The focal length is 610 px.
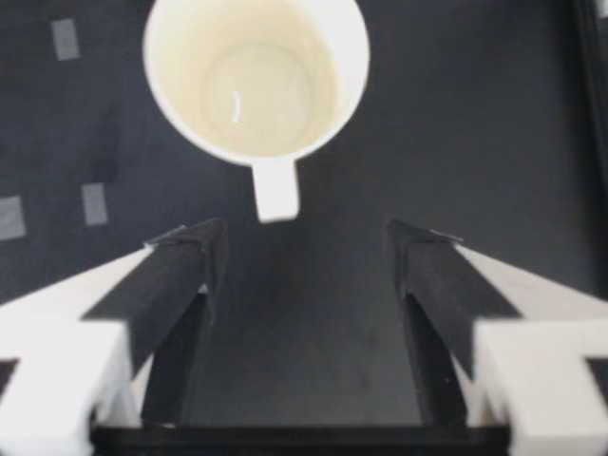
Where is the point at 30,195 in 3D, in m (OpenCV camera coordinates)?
(-0.129, -0.020, 0.289)

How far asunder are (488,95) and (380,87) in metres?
0.055

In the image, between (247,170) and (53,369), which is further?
(247,170)

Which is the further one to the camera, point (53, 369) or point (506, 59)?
point (506, 59)

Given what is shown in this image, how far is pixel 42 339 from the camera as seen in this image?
0.066 meters

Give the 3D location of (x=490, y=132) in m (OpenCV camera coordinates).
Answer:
(0.095, -0.052, 0.303)

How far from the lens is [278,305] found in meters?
0.298

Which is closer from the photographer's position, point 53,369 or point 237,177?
point 53,369

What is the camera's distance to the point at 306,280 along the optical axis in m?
0.298

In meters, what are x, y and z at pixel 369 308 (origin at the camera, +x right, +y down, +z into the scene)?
(0.034, 0.036, 0.301)

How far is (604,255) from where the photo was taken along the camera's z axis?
30.8cm

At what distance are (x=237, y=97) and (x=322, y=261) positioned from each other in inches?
3.53

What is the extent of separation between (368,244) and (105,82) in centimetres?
14.9

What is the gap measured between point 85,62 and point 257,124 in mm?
88

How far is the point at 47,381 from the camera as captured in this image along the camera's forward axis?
0.060 m

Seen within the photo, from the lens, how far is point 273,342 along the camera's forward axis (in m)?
0.298

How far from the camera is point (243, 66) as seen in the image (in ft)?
0.949

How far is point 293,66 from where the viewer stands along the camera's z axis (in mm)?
290

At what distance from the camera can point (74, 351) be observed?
64 millimetres

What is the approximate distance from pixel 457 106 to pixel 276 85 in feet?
0.297
